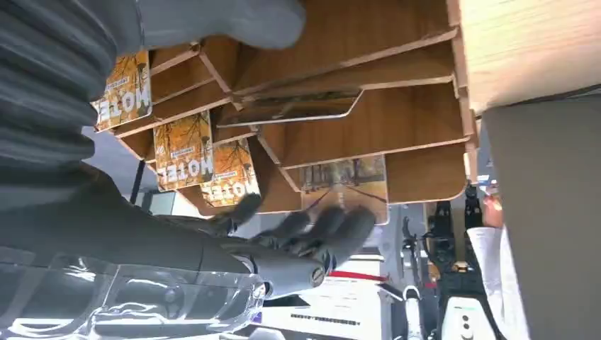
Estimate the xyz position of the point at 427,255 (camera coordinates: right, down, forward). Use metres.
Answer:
(0.838, 0.552, 2.024)

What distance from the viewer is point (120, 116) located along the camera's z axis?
0.163m

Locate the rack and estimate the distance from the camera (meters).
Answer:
(397, 127), 0.155 meters

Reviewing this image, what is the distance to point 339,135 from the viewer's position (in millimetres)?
169

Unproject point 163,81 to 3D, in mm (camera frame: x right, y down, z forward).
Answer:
(-79, -52, 175)

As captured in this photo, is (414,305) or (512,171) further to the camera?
(414,305)

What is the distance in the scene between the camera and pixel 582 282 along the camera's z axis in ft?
0.642

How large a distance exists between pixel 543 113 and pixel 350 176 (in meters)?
0.230

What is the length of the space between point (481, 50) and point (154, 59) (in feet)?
0.759

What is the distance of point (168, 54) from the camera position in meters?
0.147

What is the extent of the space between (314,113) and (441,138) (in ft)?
0.213

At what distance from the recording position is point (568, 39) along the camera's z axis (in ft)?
0.722

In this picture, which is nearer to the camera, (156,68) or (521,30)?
(156,68)

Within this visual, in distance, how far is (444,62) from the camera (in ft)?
0.388

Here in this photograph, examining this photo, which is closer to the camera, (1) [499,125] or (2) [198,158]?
(2) [198,158]

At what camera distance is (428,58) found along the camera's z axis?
12.1cm

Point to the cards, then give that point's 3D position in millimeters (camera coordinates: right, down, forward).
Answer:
[186,147], at (-72, -15, 192)

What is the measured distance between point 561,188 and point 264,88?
9.55 inches

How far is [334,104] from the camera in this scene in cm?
12.3
